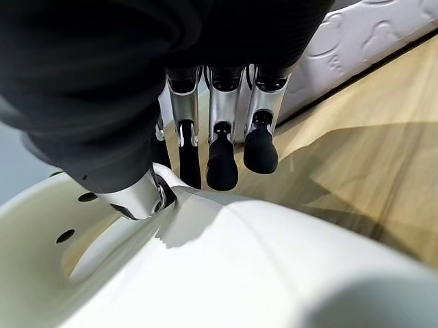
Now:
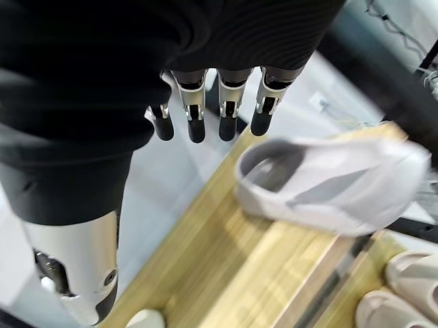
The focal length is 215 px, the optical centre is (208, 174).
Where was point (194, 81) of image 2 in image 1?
on the gripper
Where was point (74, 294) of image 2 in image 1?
on the gripper
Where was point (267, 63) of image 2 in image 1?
on the gripper
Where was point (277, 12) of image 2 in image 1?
on the gripper
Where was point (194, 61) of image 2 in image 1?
on the gripper
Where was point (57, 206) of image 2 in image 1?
on the gripper
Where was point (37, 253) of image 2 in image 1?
on the gripper
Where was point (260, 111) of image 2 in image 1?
on the gripper
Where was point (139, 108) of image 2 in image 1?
on the gripper
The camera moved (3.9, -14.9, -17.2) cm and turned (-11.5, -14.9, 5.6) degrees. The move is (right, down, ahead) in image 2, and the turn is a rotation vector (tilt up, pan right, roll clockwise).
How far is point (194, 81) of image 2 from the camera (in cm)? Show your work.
In image 1: it moves with the camera, so can't triangulate
Estimated depth ≈ 12.7 cm
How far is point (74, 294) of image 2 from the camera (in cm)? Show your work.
In image 1: it moves with the camera, so can't triangulate
Estimated depth ≈ 8.0 cm
